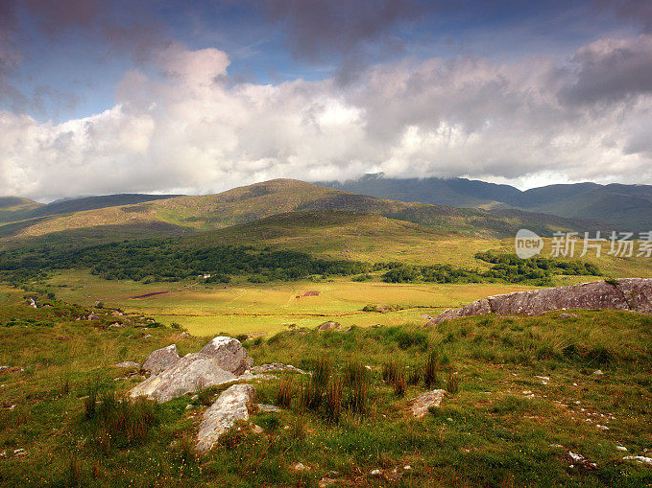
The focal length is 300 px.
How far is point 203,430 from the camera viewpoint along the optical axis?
831cm

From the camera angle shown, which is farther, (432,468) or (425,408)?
(425,408)

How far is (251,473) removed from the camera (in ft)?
21.8

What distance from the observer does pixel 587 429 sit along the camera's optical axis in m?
7.48

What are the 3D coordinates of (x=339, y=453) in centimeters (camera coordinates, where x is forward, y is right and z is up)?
(733, 36, -515)

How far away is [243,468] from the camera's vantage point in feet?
22.0

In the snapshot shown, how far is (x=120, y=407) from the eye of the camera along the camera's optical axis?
9.05 m

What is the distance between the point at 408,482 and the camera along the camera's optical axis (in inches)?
227

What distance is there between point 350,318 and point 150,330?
125 feet

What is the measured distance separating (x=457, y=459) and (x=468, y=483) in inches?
37.1

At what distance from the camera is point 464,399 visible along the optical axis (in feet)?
32.5

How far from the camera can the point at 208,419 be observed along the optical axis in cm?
874

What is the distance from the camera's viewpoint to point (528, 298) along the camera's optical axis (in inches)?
990

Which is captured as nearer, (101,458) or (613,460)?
(613,460)

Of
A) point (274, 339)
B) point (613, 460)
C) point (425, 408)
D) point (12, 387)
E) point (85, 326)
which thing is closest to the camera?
point (613, 460)

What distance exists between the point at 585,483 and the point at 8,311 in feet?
149

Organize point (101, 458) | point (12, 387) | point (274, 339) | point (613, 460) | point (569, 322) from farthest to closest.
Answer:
point (274, 339), point (569, 322), point (12, 387), point (101, 458), point (613, 460)

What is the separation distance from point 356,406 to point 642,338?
45.4ft

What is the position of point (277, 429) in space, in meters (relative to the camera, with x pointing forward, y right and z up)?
(8.34, -1.29, -5.12)

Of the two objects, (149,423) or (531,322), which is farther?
(531,322)

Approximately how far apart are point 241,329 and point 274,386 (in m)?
41.2

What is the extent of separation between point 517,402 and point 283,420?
7.29m

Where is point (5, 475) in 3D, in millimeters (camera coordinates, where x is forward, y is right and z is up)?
(7004, -6918, -5054)
